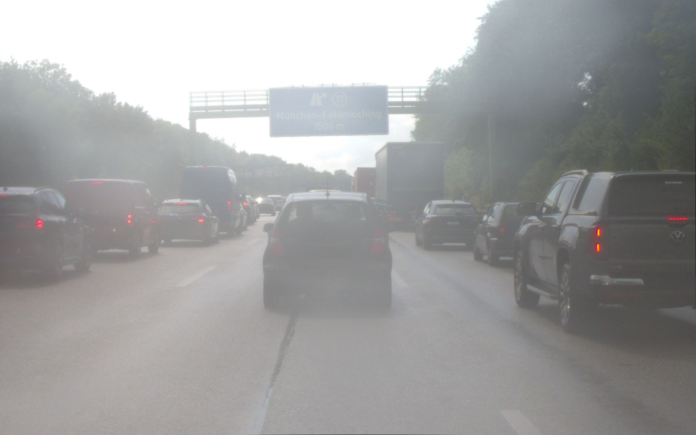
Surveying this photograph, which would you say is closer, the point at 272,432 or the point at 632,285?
the point at 272,432

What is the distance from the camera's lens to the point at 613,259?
12.6 meters

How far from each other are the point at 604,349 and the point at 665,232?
1331mm

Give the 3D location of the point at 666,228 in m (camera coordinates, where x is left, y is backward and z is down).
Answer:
(-3.24, -12.54, 0.16)

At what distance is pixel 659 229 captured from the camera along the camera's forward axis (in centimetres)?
1257

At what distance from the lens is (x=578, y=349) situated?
12714 mm

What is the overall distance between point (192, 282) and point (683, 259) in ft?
35.6

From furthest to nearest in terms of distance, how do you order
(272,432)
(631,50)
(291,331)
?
(631,50) → (291,331) → (272,432)

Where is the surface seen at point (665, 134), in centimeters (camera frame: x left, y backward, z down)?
(-1335, -5179, -326)

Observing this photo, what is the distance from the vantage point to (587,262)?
12699 millimetres

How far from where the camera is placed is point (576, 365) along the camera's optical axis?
36.5ft

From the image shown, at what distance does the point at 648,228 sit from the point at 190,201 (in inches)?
1036

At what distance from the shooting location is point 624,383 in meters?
10.3

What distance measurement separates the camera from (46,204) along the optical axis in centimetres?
2128

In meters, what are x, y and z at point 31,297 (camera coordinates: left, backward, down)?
(4.66, -18.45, 1.25)

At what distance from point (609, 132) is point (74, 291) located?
55.5 m

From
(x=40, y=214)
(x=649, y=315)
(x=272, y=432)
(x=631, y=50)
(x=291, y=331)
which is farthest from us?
(x=631, y=50)

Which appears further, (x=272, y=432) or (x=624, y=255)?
(x=624, y=255)

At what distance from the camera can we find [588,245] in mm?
12807

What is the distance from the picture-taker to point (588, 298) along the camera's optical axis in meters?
13.1

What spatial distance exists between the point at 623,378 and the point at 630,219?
256 centimetres

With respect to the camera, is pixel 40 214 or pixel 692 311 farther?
pixel 40 214

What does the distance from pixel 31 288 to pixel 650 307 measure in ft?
36.4
